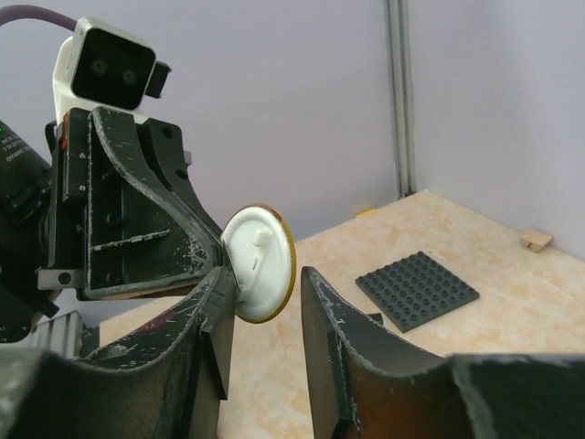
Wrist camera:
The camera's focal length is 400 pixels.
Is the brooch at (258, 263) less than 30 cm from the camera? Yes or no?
yes
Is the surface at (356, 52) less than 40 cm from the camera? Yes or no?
no
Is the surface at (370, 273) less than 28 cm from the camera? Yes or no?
no
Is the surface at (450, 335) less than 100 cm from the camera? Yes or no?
yes
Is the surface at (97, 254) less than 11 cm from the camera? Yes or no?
no
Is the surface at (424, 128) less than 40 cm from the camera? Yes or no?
no
